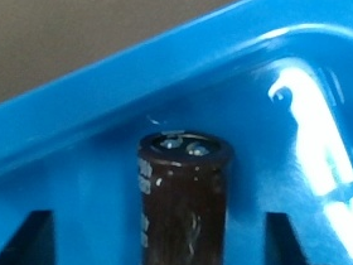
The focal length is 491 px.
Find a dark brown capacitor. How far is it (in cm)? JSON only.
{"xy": [183, 243], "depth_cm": 14.0}
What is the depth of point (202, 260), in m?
0.142
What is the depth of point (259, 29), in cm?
12.9
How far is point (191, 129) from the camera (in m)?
0.163
